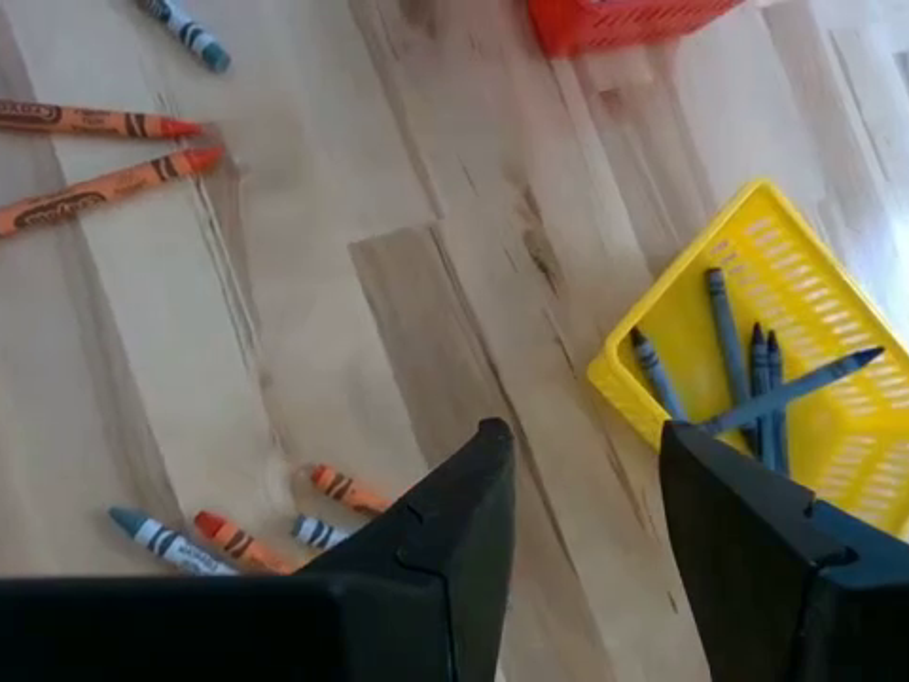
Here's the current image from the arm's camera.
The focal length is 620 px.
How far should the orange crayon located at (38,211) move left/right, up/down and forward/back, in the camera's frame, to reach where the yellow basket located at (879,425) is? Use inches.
right 13.6 inches, down 3.4 inches, forward 3.4 inches
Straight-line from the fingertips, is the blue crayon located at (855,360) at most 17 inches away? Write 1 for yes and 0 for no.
1
